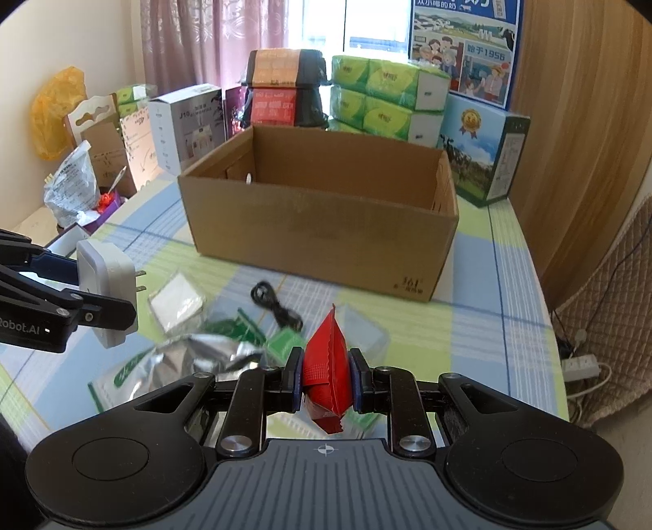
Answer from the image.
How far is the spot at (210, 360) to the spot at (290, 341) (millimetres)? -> 87 mm
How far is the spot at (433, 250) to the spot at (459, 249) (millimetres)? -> 171 mm
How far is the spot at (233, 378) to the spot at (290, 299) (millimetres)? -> 131 mm
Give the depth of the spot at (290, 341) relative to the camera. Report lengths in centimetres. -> 26.4 cm
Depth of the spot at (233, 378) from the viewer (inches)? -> 11.0 in
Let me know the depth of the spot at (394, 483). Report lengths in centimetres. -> 4.6 cm
